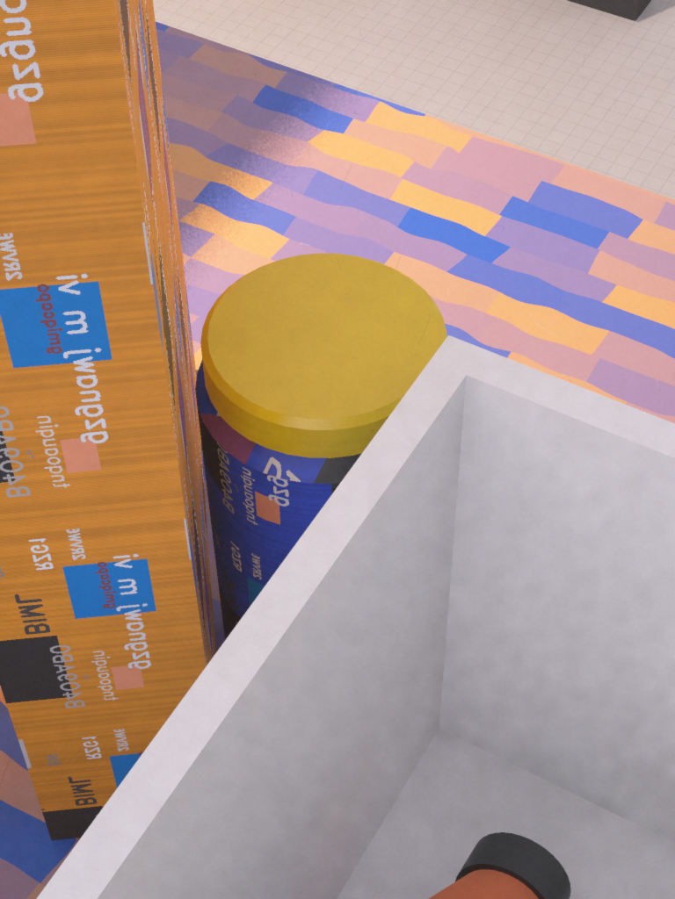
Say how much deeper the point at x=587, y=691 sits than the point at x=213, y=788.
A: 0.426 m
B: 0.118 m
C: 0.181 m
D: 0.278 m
B
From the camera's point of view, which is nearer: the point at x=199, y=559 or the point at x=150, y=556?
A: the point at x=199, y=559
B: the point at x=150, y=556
B
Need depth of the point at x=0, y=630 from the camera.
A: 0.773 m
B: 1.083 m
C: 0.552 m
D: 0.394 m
D
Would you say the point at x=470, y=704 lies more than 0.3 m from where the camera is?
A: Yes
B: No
A
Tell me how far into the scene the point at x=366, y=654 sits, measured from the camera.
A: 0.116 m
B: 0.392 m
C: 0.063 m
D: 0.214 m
B
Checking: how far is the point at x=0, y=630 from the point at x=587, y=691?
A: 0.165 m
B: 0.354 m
A
